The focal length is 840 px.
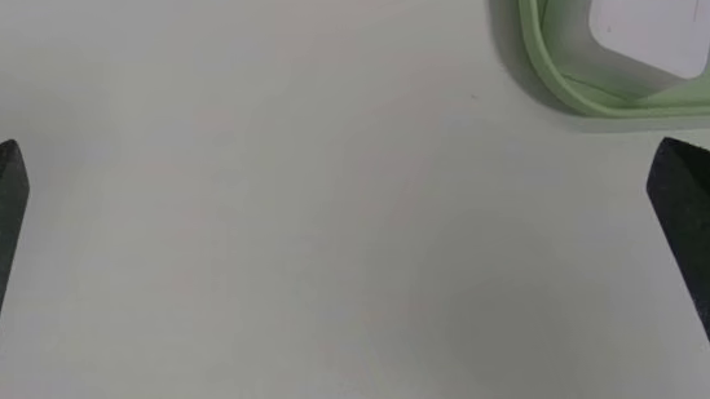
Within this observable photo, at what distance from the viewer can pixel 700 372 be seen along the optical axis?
1.066 ft

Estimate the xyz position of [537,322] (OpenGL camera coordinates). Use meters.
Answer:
(0.063, -0.044, -0.304)

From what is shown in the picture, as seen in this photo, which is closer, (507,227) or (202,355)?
(202,355)

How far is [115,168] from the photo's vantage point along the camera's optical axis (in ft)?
0.849

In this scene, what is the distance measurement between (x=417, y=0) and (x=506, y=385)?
0.139m

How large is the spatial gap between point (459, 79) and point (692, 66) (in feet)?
0.256

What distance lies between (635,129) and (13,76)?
226 mm

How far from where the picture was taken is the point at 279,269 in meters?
0.274

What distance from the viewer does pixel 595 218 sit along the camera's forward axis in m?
0.317

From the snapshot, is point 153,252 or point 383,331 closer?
point 153,252

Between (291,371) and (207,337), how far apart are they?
3.0 cm

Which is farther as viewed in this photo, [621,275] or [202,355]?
[621,275]

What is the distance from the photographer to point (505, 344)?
299 mm

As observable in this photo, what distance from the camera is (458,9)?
30.8cm

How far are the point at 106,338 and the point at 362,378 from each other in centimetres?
8.5

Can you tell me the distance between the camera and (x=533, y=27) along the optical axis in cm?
30.4

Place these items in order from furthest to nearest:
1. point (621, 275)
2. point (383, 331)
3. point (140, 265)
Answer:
point (621, 275) → point (383, 331) → point (140, 265)

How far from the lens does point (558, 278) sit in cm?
30.9

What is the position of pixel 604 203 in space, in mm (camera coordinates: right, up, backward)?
(91, -1, -320)

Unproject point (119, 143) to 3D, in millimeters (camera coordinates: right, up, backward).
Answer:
(-75, 18, -260)

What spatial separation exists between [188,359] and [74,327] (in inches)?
1.45

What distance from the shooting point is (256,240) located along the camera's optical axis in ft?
0.893

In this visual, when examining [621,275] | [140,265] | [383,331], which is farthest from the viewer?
[621,275]
